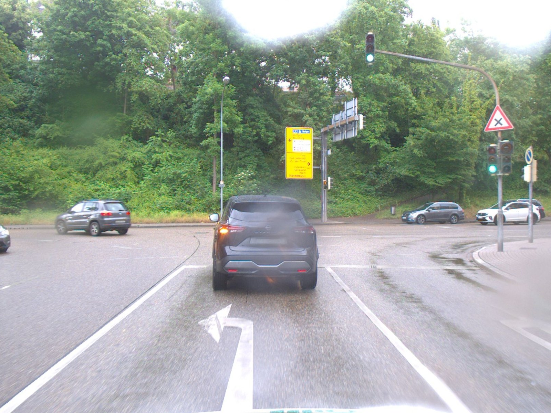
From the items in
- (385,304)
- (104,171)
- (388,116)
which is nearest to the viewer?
(385,304)

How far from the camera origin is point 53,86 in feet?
157

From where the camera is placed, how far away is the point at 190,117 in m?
49.3

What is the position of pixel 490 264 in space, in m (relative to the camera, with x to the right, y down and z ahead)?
(5.27, 1.34, 13.53)

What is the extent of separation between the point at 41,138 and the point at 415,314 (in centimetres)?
4853

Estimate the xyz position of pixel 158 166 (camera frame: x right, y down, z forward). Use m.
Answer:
(-9.82, -3.23, 46.80)

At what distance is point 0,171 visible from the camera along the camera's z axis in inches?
1597

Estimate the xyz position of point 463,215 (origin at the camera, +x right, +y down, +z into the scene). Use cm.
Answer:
(1334, 64, 3931)

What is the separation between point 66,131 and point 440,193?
32181 millimetres

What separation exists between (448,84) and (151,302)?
155 feet

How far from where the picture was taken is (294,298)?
8.98m

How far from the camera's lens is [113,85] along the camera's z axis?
183 ft

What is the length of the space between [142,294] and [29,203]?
1358 inches

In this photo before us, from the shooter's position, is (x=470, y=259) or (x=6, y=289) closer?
(x=6, y=289)

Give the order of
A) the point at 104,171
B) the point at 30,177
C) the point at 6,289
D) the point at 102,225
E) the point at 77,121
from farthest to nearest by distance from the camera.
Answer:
the point at 77,121 > the point at 104,171 > the point at 30,177 > the point at 102,225 > the point at 6,289

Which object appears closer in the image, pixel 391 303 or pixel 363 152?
pixel 391 303

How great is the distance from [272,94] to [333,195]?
50.1ft

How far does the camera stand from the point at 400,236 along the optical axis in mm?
26047

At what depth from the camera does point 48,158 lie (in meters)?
45.5

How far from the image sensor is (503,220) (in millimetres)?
35802

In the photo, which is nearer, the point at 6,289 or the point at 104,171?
the point at 6,289

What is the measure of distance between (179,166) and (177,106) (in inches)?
532

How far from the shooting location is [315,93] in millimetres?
44939
